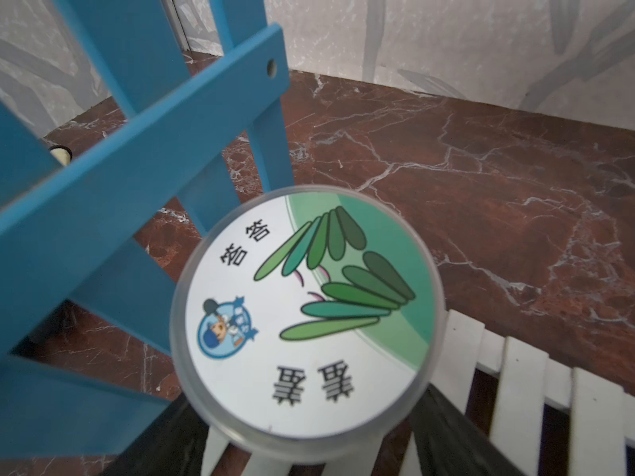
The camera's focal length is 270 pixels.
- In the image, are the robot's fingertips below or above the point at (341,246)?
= Below.
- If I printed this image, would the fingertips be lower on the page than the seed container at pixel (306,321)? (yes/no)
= Yes.
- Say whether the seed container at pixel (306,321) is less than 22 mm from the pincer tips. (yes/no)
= No.
